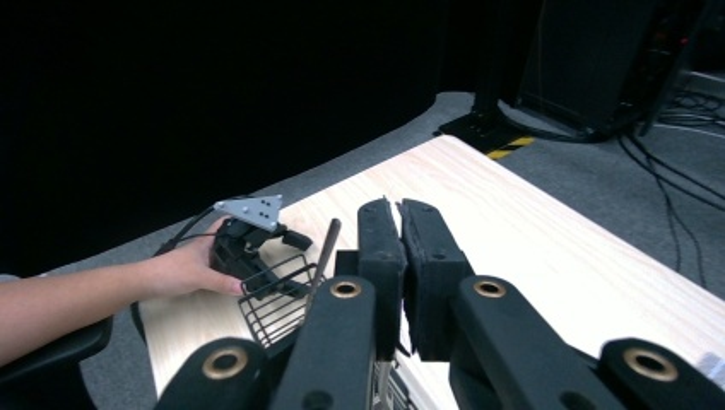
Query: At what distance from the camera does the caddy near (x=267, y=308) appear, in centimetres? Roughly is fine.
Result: 48
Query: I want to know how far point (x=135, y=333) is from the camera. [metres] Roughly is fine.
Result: 1.22
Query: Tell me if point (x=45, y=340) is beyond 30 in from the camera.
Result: No
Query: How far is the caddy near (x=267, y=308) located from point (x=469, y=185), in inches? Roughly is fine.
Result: 15
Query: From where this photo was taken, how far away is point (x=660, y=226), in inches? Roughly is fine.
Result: 51
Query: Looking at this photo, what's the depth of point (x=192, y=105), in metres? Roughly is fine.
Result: 1.13
